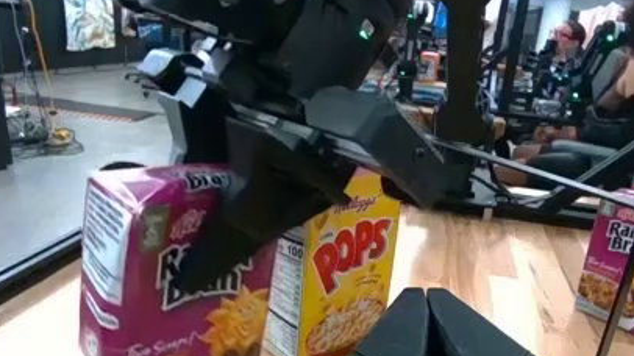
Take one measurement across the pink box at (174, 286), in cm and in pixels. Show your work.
Physical size ≈ 8.1 cm
Endpoints: (82, 284), (268, 290)
Size in pixels = √((268 − 82)² + (290 − 284)²) = 186 px
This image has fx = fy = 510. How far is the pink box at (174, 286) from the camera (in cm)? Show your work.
Depth = focal length × physical size ÷ size in pixels = 510 × 8.1 ÷ 186 = 22.2 cm
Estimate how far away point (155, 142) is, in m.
4.243
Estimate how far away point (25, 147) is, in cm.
368.6
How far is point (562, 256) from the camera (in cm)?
66.2
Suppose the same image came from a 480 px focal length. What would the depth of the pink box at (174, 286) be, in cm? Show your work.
Depth = focal length × physical size ÷ size in pixels = 480 × 8.1 ÷ 186 = 20.9 cm
